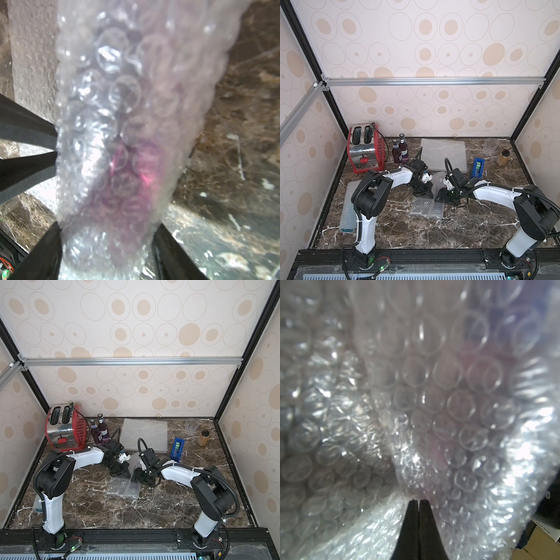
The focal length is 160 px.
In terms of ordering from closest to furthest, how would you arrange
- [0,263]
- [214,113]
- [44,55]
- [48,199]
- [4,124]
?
[4,124] → [214,113] → [44,55] → [48,199] → [0,263]

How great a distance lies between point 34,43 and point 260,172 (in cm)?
17.6

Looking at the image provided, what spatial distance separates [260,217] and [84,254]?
0.095 metres

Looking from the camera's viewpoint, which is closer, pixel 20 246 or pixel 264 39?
pixel 264 39

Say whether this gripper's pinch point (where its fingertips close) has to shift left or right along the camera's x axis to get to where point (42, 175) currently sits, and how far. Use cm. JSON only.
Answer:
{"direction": "left", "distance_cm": 4.4}

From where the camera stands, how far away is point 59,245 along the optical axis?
0.079 m

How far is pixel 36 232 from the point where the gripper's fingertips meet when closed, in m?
0.204

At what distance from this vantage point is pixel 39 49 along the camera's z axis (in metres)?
0.118

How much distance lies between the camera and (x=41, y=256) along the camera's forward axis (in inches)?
2.34

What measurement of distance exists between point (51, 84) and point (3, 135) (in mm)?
74

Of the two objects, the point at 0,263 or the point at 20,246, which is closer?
the point at 20,246

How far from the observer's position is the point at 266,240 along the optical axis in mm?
102

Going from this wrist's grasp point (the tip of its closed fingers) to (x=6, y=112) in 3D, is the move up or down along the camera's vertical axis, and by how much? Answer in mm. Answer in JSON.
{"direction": "up", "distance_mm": 64}

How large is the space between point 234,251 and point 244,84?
0.091 metres

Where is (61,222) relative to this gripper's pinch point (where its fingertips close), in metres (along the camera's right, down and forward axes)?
(-0.023, -0.008, -0.015)

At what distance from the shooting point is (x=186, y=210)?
113 millimetres

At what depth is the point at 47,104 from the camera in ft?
0.433

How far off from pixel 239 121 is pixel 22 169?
0.416 ft

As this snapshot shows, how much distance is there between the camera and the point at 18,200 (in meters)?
0.211

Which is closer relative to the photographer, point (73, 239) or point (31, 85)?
point (73, 239)

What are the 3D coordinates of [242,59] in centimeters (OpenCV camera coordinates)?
(4.5, -3.4, 8.2)

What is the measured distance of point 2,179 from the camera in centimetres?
8.2

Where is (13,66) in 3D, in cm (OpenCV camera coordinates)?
(-12.5, -6.9, 13.4)

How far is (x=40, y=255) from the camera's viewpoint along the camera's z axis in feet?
0.197

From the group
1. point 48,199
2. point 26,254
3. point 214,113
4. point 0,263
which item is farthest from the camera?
point 0,263

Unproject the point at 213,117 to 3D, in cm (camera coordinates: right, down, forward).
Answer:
(3.7, -1.1, 9.2)

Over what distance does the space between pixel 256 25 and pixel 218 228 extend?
0.101 m
